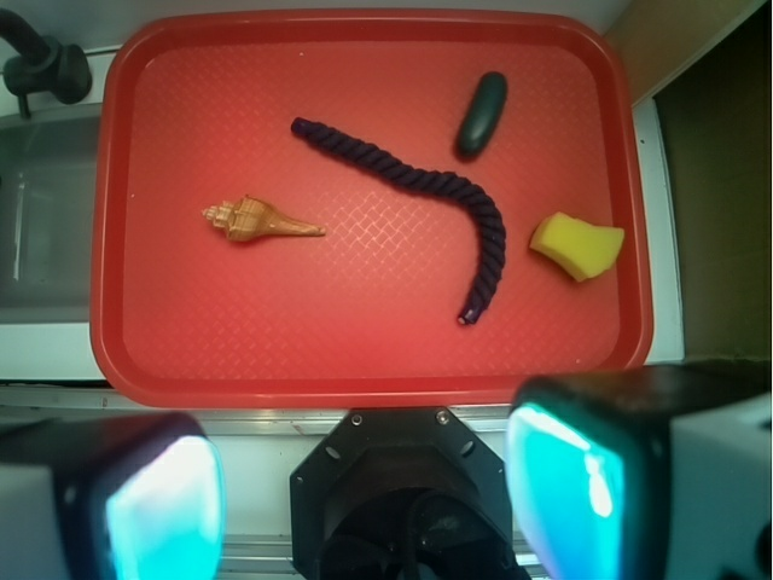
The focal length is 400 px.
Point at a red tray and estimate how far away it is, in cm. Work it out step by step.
Location: (362, 375)
Edge pixels: (96, 209), (643, 209)
Apparent span = 643 - 96 = 547 px
Physical span ≈ 40.7 cm
Distance = focal length * physical span / apparent span = 400 * 40.7 / 547 = 29.8 cm
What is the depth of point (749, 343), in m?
0.249
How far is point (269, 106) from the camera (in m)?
0.309
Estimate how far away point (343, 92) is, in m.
0.311
